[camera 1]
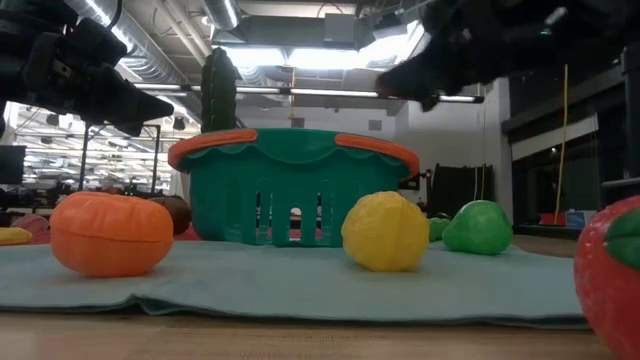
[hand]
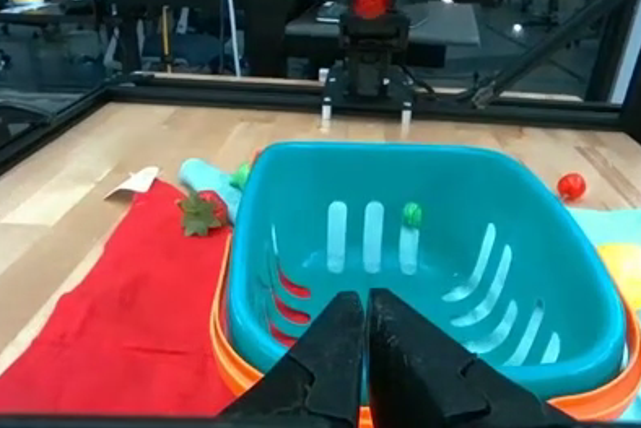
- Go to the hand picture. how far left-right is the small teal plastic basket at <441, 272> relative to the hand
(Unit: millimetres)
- 78 millimeters right
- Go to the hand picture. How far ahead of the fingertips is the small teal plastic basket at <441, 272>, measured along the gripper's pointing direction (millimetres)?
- 242 millimeters
